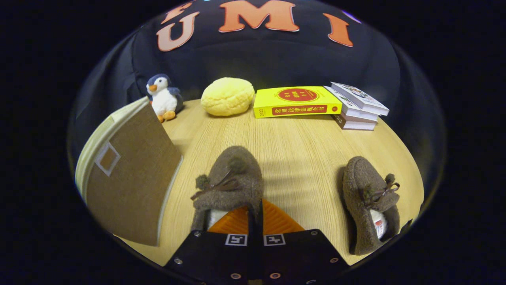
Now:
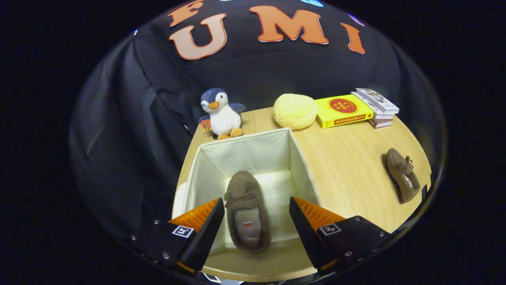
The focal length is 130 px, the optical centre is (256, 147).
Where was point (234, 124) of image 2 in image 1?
[168, 106]
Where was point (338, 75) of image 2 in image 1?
[310, 66]
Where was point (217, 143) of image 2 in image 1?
[118, 114]
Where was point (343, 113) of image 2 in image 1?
[290, 101]
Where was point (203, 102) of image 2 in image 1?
[147, 85]
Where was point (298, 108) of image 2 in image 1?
[220, 89]
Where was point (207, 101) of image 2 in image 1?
[149, 84]
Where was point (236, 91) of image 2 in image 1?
[194, 79]
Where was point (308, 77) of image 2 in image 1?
[271, 67]
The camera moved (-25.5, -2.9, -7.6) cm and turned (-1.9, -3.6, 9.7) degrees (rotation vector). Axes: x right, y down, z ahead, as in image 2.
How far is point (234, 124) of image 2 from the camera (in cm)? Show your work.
Same point in image 1: (168, 106)
Lens distortion: too large to triangulate
Depth by eye ≈ 47.5 cm
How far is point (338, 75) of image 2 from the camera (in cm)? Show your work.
Same point in image 1: (310, 66)
Lens distortion: too large to triangulate
Depth by eye ≈ 51.8 cm
